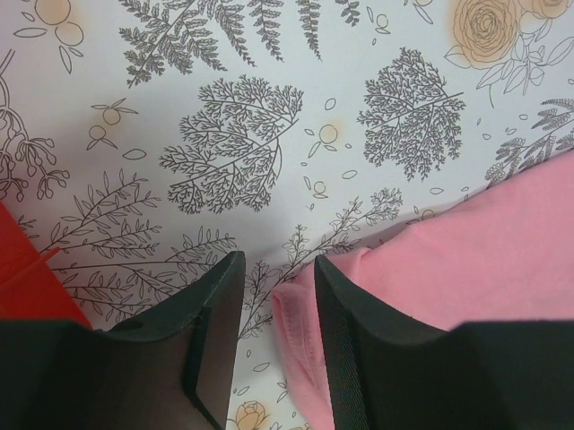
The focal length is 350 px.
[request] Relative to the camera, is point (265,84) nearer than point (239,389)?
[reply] yes
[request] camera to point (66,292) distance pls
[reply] About 0.148 meters from the camera.
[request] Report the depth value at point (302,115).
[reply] Its depth is about 0.162 meters.
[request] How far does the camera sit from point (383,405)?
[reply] That's 0.059 meters.
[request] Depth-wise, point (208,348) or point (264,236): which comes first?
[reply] Point (208,348) is in front.
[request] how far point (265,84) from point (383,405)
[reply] It comes to 0.135 meters.
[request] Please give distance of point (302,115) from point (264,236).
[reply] About 0.060 meters, straight-line.
